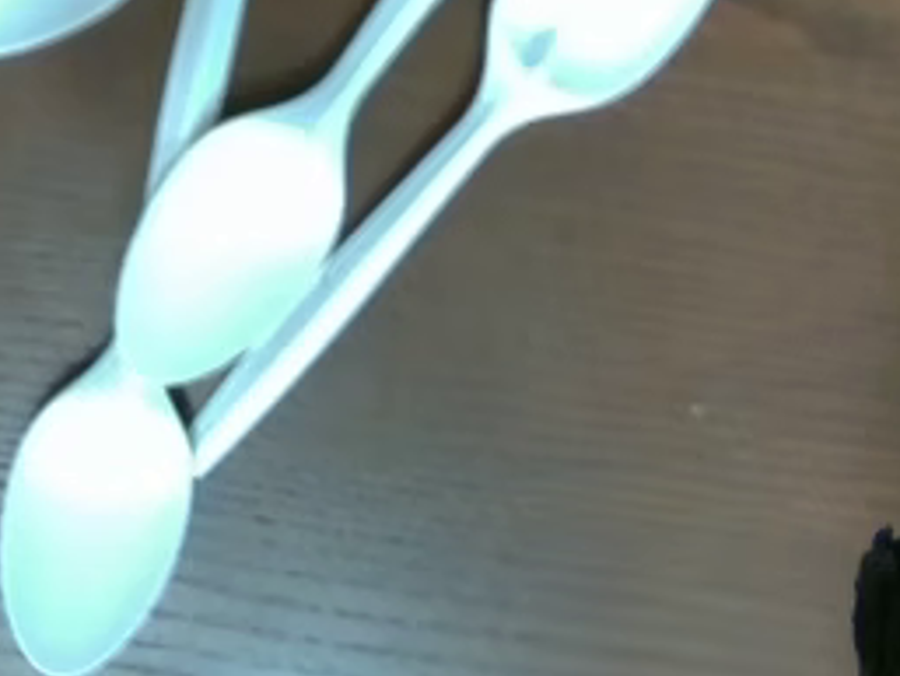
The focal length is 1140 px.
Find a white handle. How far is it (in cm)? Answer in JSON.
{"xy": [271, 369], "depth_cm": 24.2}
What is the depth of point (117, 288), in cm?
24.2
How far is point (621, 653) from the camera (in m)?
0.257
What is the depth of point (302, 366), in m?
0.245
